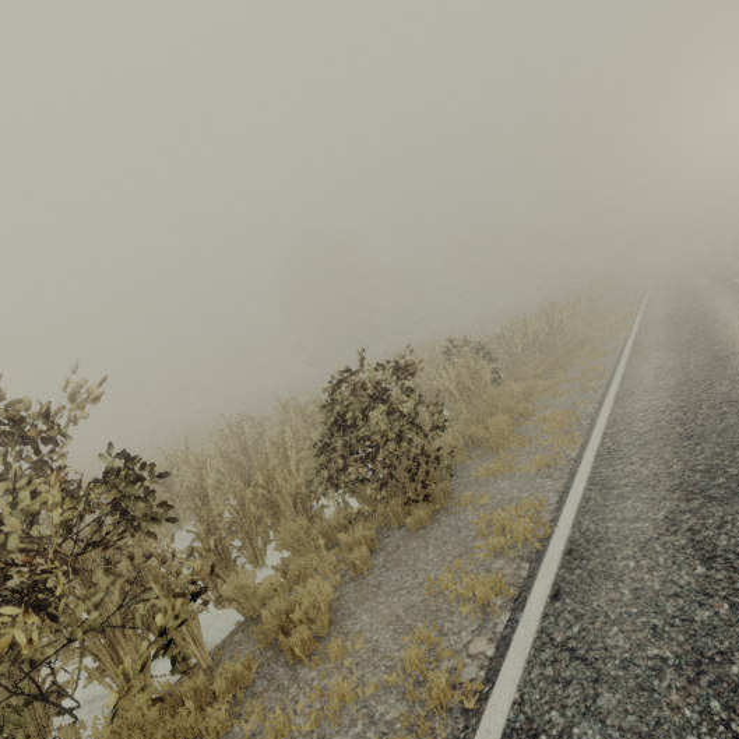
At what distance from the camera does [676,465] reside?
5433 millimetres

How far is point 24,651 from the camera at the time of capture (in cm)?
320

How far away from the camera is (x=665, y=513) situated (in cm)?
455

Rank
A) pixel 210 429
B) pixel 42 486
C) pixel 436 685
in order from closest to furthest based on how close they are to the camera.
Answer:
pixel 436 685, pixel 42 486, pixel 210 429

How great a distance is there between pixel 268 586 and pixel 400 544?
1.80 meters

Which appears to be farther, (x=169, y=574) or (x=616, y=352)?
(x=616, y=352)

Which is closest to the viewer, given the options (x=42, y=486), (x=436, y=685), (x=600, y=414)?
(x=436, y=685)

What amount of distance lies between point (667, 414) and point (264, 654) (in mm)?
6715

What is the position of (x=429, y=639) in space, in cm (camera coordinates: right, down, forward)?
(53, 241, 401)

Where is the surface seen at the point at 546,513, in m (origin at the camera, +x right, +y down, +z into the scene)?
(2.22, 1.80, 5.66)

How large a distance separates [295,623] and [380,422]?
2.83m

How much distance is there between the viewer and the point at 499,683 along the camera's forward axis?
3226 mm

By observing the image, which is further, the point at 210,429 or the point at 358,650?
the point at 210,429

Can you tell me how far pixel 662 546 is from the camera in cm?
406

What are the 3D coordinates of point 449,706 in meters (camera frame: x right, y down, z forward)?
(0.59, 2.49, 3.33)

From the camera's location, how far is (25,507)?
3.98 metres

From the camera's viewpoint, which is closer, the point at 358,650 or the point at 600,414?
the point at 358,650

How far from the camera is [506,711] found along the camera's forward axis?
298cm

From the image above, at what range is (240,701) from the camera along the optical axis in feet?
13.2

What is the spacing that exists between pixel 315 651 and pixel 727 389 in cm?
738

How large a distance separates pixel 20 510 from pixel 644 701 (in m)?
5.01

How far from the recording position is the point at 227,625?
20.3 ft
